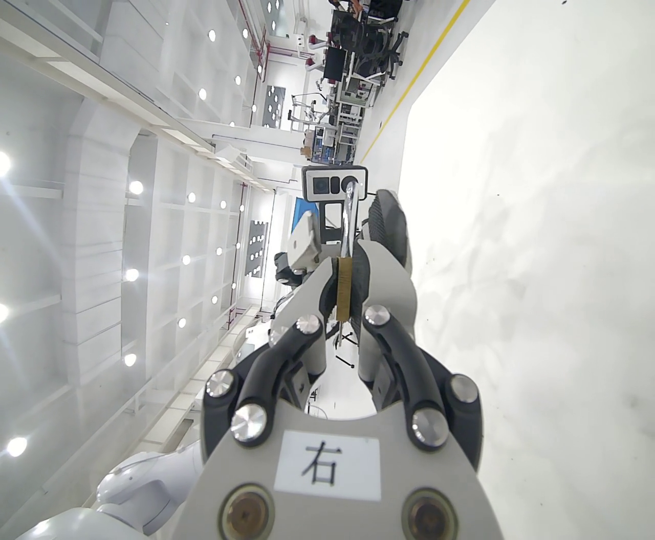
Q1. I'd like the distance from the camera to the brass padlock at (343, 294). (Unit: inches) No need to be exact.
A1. about 5 in

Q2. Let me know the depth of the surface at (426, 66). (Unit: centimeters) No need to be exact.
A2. about 243 cm

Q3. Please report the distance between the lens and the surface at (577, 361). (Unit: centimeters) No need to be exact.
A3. about 16 cm

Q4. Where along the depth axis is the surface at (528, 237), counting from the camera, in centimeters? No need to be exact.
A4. about 22 cm

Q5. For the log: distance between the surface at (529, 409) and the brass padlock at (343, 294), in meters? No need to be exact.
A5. about 0.20 m

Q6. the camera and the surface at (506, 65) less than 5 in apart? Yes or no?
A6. no

